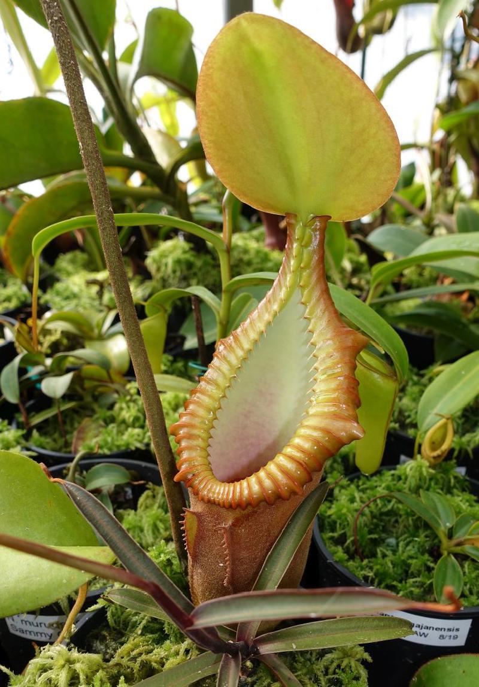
Q1. What's the depth of the white plant label at pixel (436,630) in this frame?
A) 18.8 cm
B) 29.4 cm
A1. B

Q2. how wide would u say the white plant label at pixel (436,630) is
Answer in centimetres.
A2. 1.2 cm

Q3. Do you know how wide the ribbed peristome at pixel (319,398) is?
A) 12.1 cm
B) 5.6 cm
A3. B

Q4. Which lies at a shorter distance from the camera: the ribbed peristome at pixel (319,398) or the orchid leaf at pixel (298,605)?
A) the ribbed peristome
B) the orchid leaf
A4. B

Q5. What's the overall length of the ribbed peristome at pixel (319,398)?
A) 11.0 cm
B) 6.6 cm
A5. A

